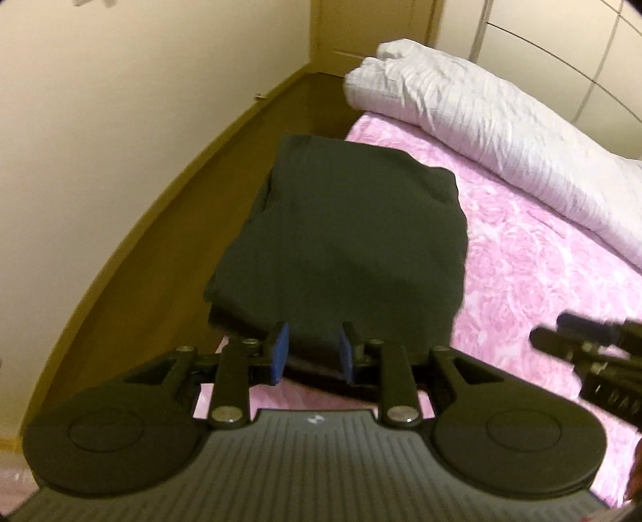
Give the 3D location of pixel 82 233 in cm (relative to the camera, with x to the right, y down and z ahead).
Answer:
(-80.1, -9.4, 78.3)

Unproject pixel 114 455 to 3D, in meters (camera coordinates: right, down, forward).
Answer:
(-0.043, 0.041, 0.042)

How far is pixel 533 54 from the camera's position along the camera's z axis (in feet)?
3.478

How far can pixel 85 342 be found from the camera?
883 millimetres

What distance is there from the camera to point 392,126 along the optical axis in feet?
2.382

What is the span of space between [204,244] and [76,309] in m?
0.607

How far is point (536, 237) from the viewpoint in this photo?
603mm

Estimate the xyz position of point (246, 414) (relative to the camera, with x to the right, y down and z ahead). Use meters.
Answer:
(-0.017, 0.036, 0.063)

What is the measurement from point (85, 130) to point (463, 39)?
1.872 meters

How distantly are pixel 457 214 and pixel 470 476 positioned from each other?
0.344 meters

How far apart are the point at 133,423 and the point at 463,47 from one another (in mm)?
1974

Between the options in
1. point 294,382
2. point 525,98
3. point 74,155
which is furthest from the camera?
point 525,98

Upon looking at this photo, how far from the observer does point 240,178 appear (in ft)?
4.186

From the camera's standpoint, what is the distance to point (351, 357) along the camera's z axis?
10.1 centimetres

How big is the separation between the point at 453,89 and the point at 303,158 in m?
0.626

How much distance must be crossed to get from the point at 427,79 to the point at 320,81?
1.279m

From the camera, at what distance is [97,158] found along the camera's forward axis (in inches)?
28.51

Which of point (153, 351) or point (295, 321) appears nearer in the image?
point (295, 321)

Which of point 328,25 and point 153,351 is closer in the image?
point 153,351

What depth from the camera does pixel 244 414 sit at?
6.3cm

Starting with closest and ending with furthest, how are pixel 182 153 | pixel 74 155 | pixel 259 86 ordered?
pixel 74 155 → pixel 182 153 → pixel 259 86

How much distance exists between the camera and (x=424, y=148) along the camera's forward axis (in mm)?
696
